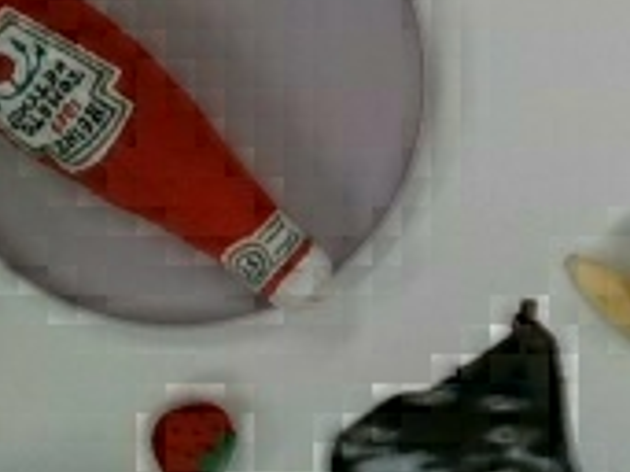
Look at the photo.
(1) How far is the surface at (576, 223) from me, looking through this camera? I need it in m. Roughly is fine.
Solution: 0.58m
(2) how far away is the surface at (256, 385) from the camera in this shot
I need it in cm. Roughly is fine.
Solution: 60cm
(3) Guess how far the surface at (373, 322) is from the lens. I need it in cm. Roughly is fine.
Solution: 60cm
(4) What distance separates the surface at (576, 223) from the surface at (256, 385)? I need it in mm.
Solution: 186mm
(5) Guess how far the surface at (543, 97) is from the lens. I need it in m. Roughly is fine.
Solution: 0.58m
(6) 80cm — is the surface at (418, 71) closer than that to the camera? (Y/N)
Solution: Y
